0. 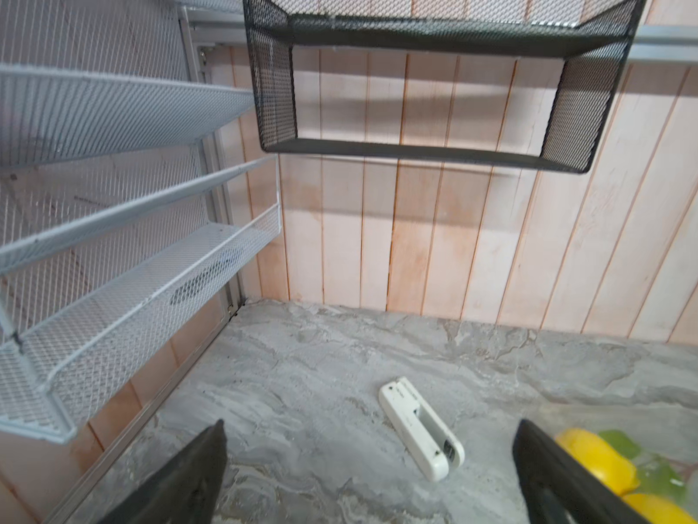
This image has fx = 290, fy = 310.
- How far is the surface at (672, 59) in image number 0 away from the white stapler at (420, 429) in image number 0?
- 472 mm
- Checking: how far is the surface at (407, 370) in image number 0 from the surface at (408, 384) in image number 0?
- 53 mm
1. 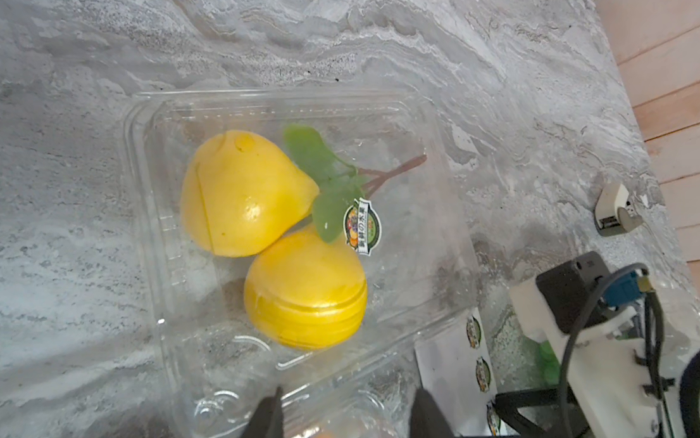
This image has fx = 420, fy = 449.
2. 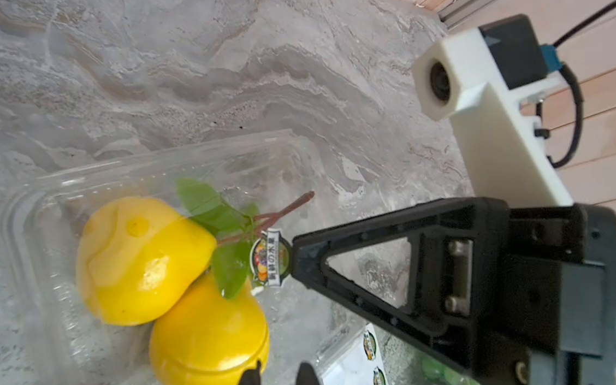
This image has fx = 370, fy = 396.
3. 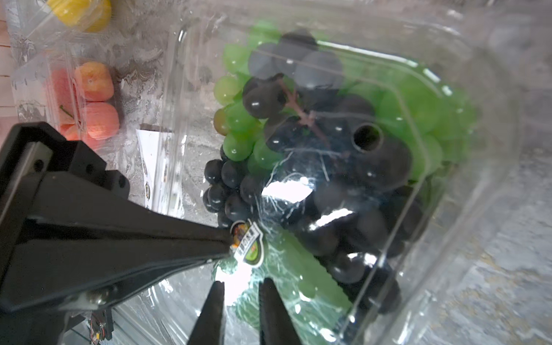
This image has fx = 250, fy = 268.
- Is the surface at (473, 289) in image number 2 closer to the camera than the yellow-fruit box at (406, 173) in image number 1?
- Yes
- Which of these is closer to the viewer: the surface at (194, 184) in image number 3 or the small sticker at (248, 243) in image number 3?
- The small sticker at (248, 243) in image number 3
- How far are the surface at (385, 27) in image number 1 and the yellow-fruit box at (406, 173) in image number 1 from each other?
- 120 mm
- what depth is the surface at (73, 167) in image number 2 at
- 197 mm
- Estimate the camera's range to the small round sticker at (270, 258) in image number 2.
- 165 mm
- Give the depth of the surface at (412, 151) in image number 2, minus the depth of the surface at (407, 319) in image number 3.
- 292 mm
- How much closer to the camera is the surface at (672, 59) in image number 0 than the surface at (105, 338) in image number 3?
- 151 mm
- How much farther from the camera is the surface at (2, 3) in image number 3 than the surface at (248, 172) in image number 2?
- 206 mm
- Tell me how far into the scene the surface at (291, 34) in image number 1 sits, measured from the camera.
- 289 mm
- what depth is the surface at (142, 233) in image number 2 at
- 165 mm
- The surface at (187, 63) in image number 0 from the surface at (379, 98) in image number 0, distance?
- 252 mm
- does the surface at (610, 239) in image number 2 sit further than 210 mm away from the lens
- No
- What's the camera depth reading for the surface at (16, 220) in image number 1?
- 186 mm
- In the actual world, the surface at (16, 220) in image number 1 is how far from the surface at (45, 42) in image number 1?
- 84 mm
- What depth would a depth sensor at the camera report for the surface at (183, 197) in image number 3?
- 265 mm
